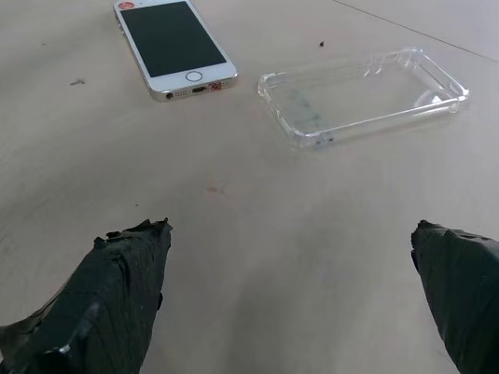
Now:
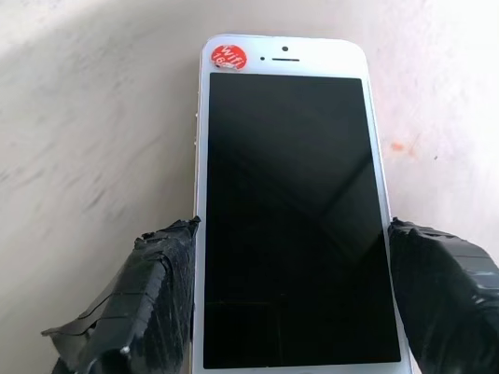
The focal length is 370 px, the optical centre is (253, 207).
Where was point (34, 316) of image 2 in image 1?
out of view
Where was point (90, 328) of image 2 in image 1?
on the gripper
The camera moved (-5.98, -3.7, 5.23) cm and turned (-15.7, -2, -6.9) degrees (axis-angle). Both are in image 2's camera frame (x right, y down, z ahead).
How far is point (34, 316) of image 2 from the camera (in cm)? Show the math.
Match in image 1: out of view, so can't triangulate
Estimated depth ~ 9.4 cm
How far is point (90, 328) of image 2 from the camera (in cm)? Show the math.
Match in image 1: it moves with the camera, so can't triangulate
Estimated depth ~ 5.8 cm
